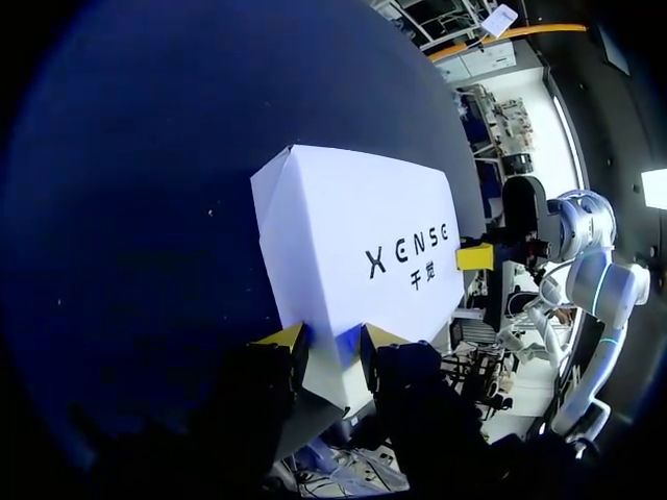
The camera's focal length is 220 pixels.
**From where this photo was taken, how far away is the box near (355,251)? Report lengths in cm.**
10.3 cm

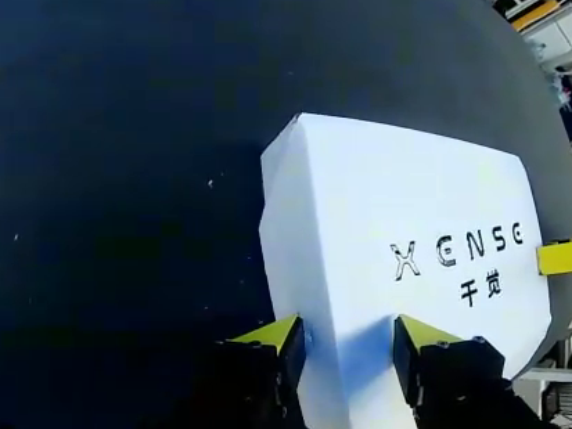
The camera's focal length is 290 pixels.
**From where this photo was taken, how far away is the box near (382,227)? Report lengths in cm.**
10.9 cm

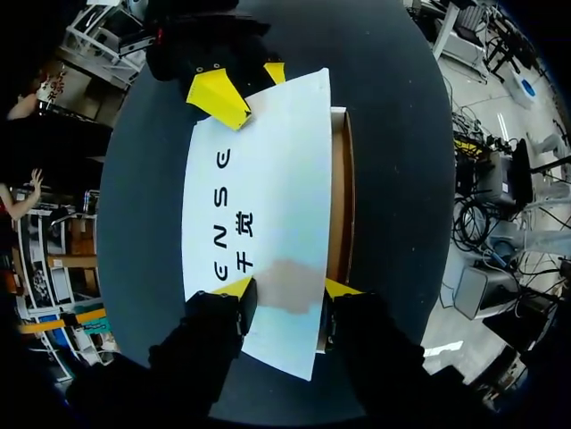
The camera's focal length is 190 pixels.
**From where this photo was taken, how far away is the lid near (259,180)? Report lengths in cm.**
10.2 cm

